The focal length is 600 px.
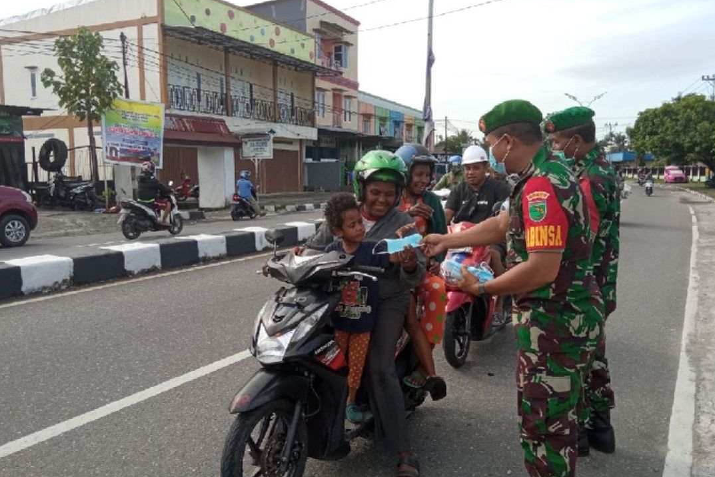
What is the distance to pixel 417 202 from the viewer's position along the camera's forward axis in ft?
13.1

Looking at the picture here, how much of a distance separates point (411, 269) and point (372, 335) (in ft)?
1.23

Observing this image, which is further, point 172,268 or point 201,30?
point 201,30

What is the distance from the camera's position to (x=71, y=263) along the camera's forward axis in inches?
287

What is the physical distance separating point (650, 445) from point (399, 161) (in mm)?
2101

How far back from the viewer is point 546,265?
220cm

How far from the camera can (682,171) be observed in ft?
198

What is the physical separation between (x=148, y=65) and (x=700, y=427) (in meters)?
22.7

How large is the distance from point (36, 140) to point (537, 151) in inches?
1027

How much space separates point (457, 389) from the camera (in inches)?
163

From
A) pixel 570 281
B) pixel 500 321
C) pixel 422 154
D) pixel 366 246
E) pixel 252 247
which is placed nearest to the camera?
pixel 570 281

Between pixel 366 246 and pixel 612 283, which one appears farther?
pixel 612 283

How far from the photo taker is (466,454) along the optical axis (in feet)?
10.4

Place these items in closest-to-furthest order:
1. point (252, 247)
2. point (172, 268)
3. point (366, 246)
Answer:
point (366, 246)
point (172, 268)
point (252, 247)

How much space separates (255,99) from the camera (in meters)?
28.7

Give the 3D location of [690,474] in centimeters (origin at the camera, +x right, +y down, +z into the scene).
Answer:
(167, 118, 299)

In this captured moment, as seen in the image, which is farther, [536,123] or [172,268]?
[172,268]

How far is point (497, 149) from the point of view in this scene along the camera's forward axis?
2435 millimetres

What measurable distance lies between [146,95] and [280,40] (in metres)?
8.56

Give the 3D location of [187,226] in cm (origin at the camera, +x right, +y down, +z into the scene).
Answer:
(-450, -32, 1590)

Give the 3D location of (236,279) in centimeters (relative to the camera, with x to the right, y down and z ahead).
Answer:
(-159, 54, 793)

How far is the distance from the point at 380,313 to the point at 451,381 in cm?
163

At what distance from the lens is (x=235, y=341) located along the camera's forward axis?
16.8 ft
